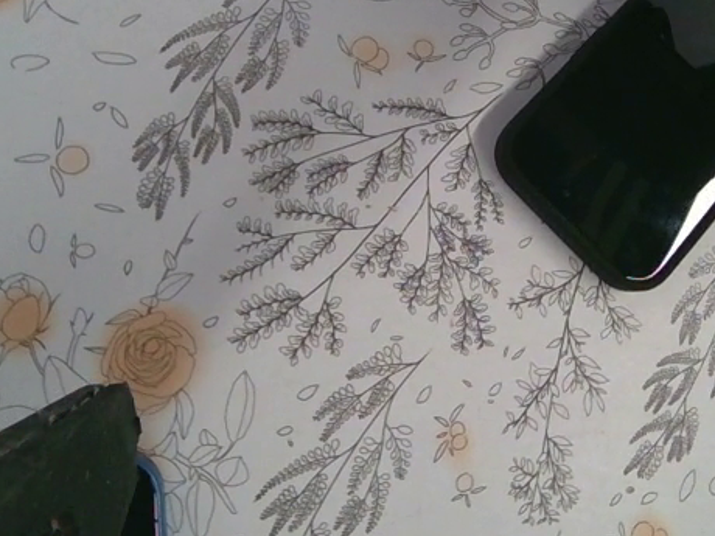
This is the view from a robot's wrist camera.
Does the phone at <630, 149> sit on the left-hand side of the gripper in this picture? No.
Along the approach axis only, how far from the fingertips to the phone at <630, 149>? 0.147 meters.
